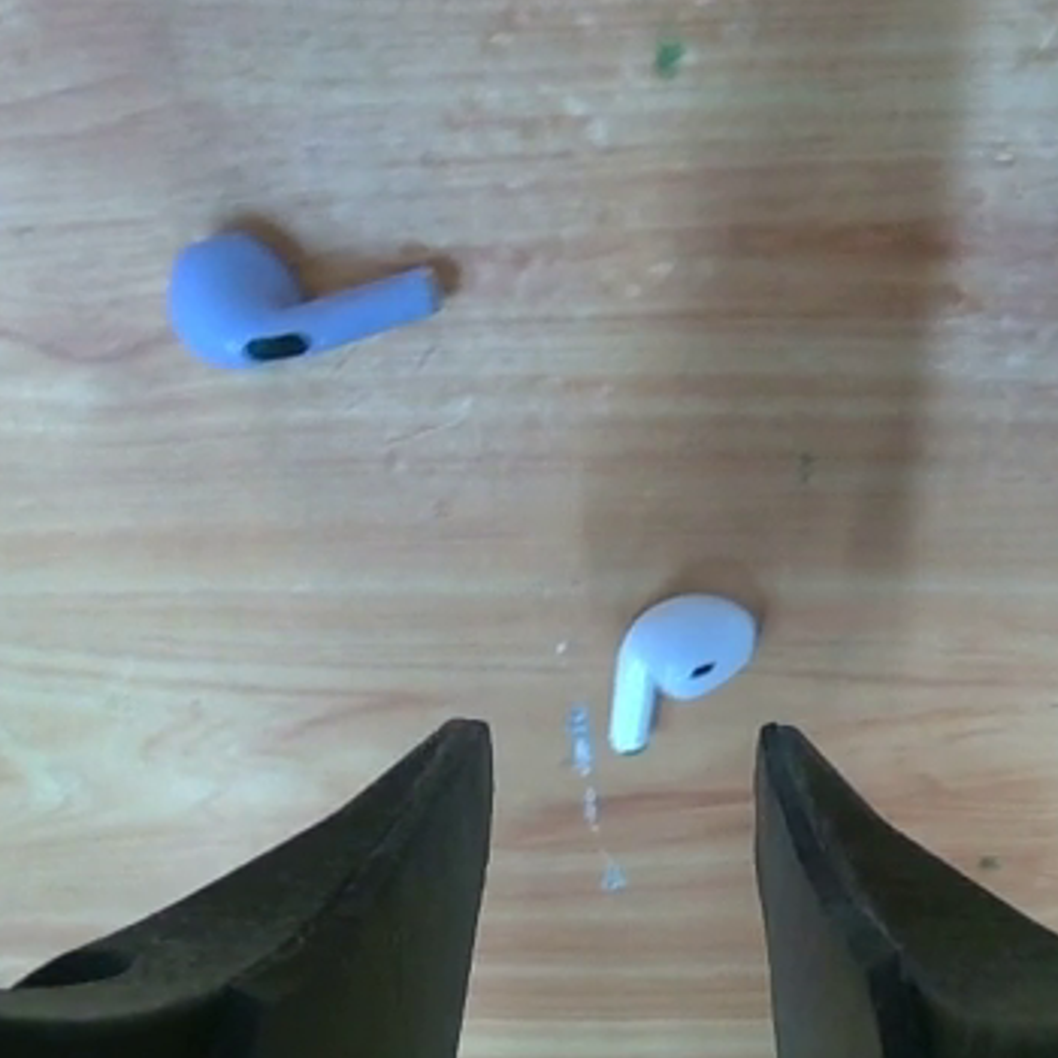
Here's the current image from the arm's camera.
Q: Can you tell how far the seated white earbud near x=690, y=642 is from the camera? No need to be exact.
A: 17 centimetres
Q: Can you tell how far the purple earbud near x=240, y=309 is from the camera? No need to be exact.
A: 14 centimetres
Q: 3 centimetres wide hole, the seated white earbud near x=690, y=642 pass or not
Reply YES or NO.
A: YES
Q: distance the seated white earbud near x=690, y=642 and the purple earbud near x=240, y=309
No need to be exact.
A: 7 centimetres
